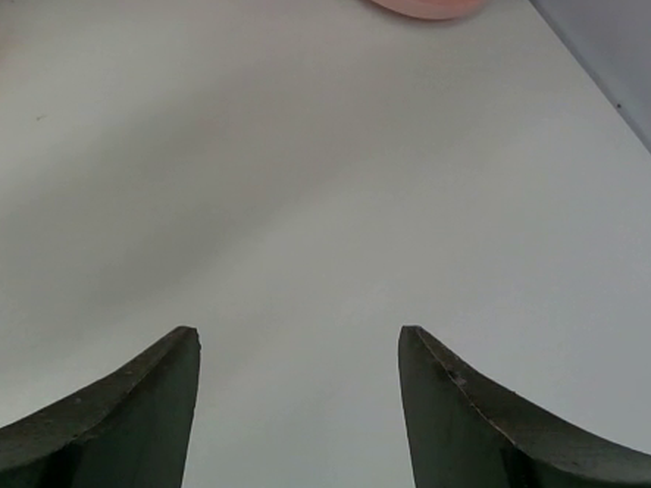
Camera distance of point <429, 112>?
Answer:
45.1 cm
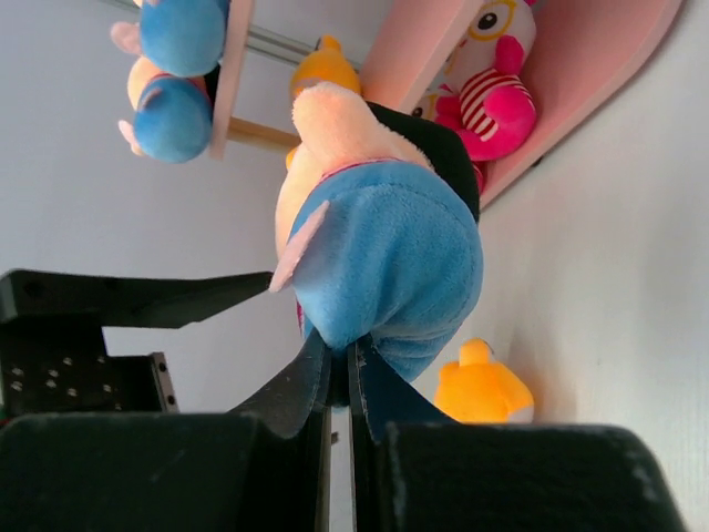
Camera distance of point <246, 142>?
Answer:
57.4 cm
